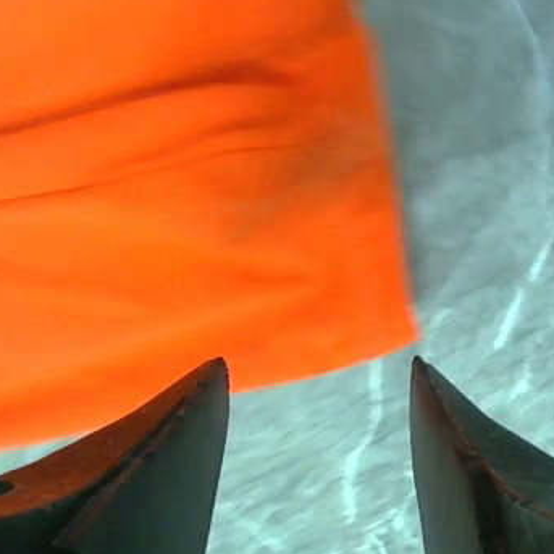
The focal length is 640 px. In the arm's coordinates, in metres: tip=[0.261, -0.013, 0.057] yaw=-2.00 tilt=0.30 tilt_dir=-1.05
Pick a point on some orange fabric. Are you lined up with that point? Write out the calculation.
Orange fabric: at (102, 155)
Spot straight below the gripper: (293, 266)
Error right in the picture ≈ -0.046 m
Error up in the picture ≈ 0.040 m
Picture right, in the arm's axes = (cos(yaw), sin(yaw)) = (cos(-2.00), sin(-2.00)) = (-0.416, -0.909)
Picture up, in the arm's axes = (-sin(yaw), cos(yaw)) = (0.909, -0.416)
Move = error right × picture right + error up × picture up = -0.046 × (-0.416, -0.909) + 0.040 × (0.909, -0.416) = (0.055, 0.025) m
Goal = tip + move = (0.261, -0.013) + (0.055, 0.025) = (0.316, 0.012) m
Length of the move = √(0.055² + 0.025²) = 0.060 m
Lined up (within 0.02 m)? 0.060 ≥ 0.02, so no
